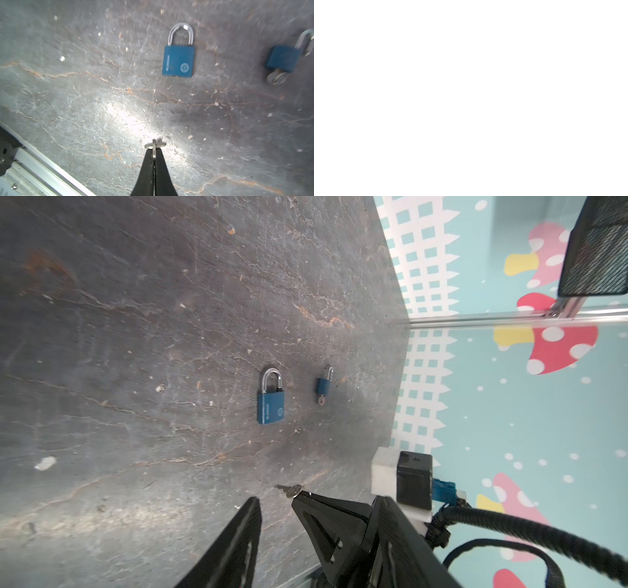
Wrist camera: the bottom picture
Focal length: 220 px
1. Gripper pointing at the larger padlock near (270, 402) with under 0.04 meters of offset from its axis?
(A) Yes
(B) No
(B)
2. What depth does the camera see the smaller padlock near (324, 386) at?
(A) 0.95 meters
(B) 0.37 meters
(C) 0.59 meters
(B)
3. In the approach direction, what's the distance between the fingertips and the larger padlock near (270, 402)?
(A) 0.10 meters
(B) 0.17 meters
(B)
